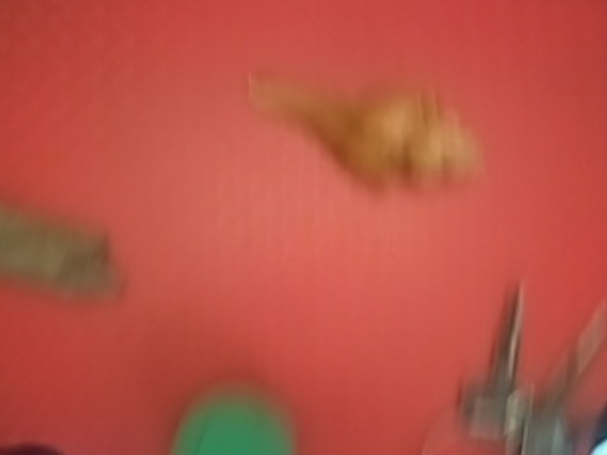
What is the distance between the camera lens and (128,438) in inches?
9.10

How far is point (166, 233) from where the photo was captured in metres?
0.23

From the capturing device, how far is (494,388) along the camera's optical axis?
0.768ft

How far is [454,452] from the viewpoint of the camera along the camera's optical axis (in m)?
0.23

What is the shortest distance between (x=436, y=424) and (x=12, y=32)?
206mm

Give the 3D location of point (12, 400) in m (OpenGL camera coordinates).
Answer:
(-0.102, -0.060, -0.231)

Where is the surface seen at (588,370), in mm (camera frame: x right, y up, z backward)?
(106, -53, -236)

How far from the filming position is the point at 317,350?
23.4 centimetres

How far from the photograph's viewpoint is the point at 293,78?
0.781 ft

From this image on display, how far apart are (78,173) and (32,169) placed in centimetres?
1.6

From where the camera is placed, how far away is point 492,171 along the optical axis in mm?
238

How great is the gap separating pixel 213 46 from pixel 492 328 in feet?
0.47

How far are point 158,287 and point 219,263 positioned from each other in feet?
0.08

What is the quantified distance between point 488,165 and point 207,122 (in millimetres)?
103

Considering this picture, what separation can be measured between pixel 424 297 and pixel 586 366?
67mm

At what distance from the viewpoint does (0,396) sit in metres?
0.23

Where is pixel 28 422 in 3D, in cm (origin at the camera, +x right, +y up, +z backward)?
(-9.6, -6.8, -23.1)

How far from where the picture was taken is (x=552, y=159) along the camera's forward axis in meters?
0.24
